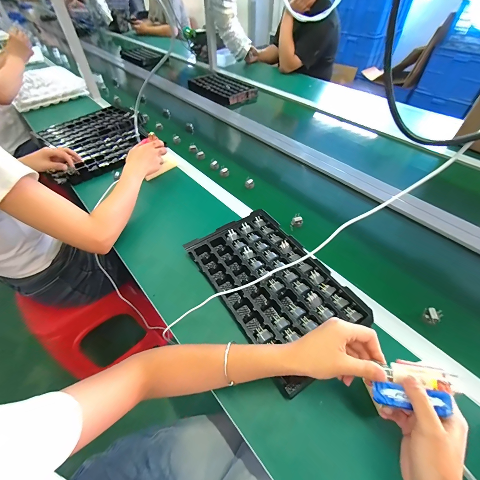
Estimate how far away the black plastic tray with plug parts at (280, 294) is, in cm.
50.2
